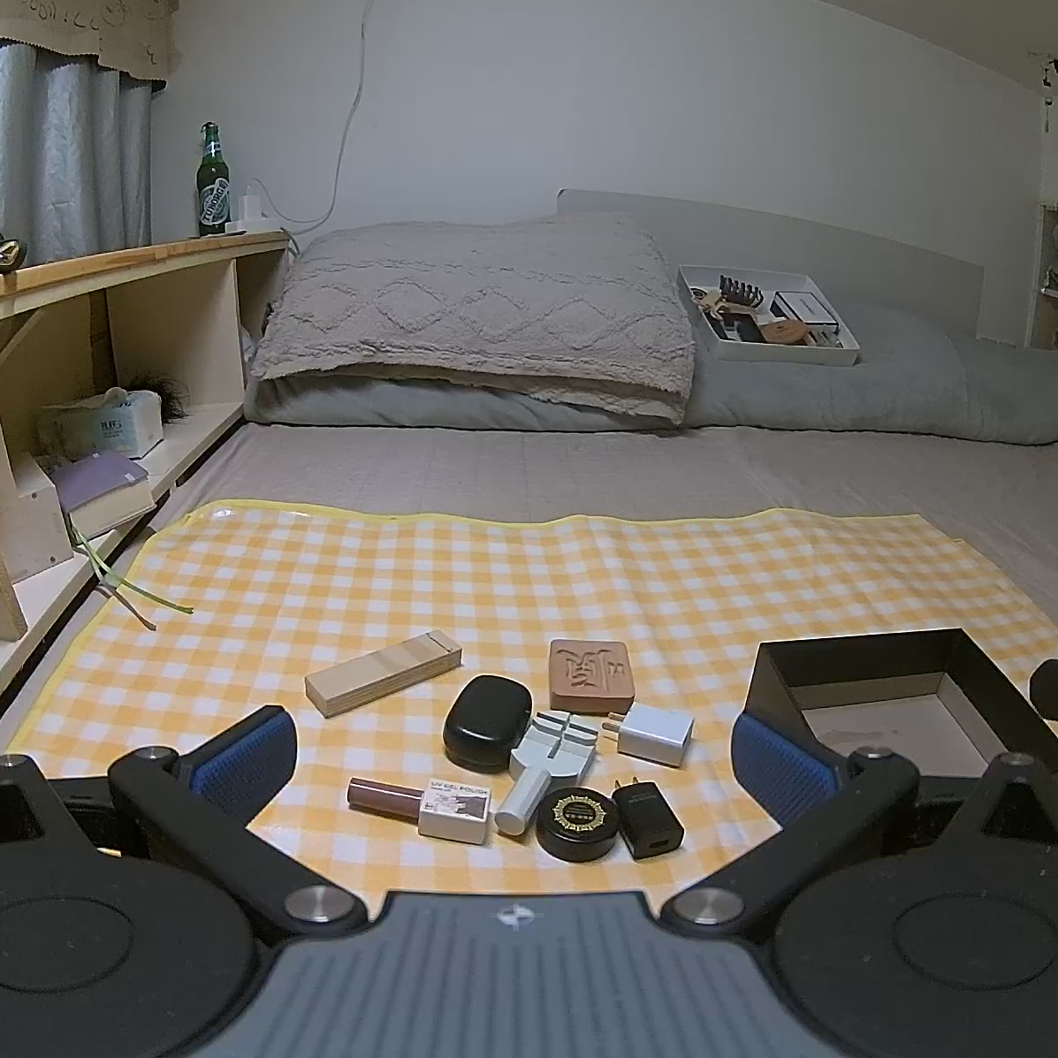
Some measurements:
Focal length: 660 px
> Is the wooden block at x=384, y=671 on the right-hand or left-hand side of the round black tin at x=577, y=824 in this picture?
Left.
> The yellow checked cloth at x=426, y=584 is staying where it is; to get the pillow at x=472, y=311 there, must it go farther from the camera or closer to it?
Closer.
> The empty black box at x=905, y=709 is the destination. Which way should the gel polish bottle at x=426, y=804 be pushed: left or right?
Right.
